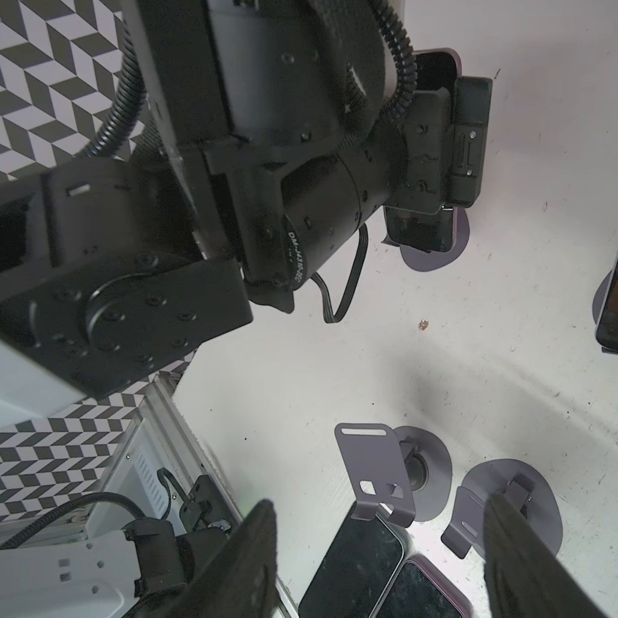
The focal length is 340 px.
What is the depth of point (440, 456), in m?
0.34
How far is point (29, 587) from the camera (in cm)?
27.6
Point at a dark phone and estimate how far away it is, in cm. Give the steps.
Position in the image: (365, 554)
Opposite edges: (322, 558), (383, 591)
Size in pixels = sqrt((383 - 322)^2 + (591 - 558)^2) = 69 px
Physical size ≈ 6.8 cm
Depth = focal length * physical size / size in pixels = 340 * 6.8 / 69 = 33.5 cm
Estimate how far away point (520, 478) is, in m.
0.30
